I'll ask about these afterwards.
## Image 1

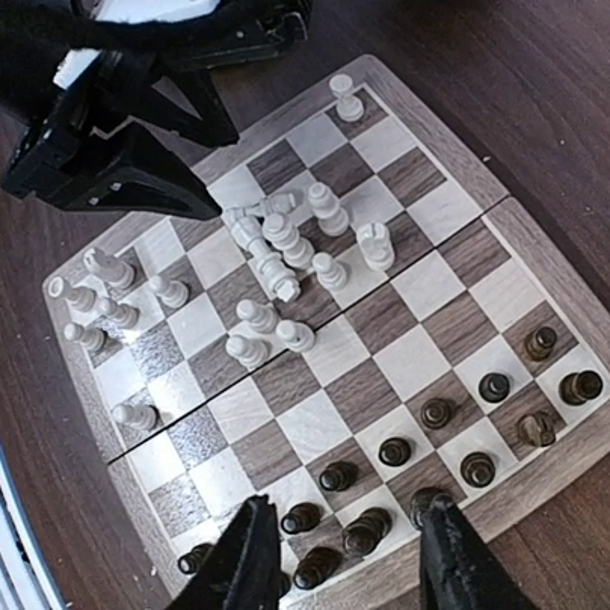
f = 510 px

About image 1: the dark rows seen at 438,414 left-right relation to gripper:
Right
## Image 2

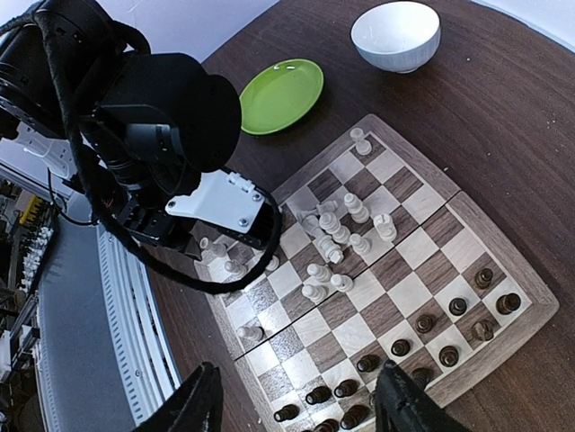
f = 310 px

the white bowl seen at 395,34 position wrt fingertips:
14.3 centimeters right, 17.2 centimeters up, 37.2 centimeters forward
